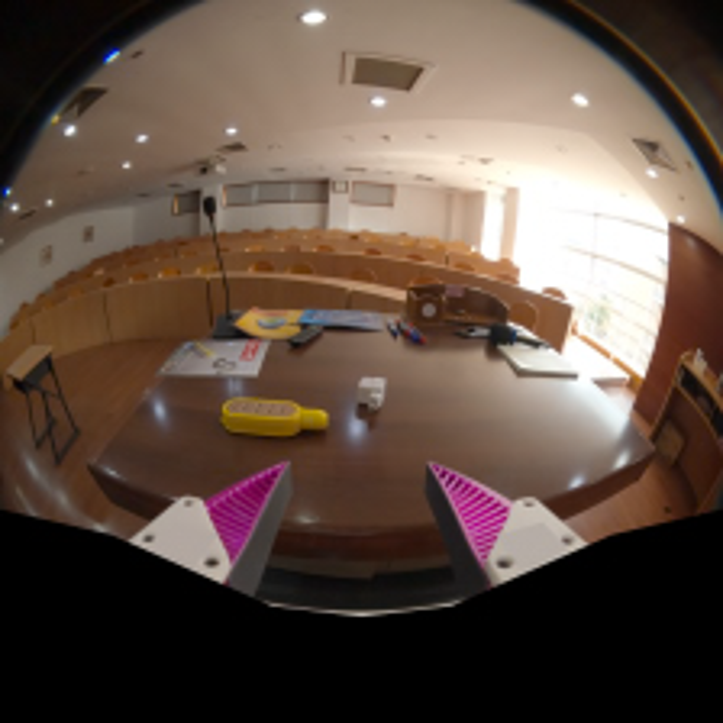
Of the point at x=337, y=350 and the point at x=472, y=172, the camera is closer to the point at x=337, y=350.
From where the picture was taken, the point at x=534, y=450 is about 0.4 meters away.
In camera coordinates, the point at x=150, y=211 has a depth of 5.6 meters.
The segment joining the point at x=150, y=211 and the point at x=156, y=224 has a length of 0.6 meters.
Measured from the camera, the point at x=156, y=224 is 5.9 meters away.
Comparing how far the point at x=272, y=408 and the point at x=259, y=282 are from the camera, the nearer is the point at x=272, y=408.
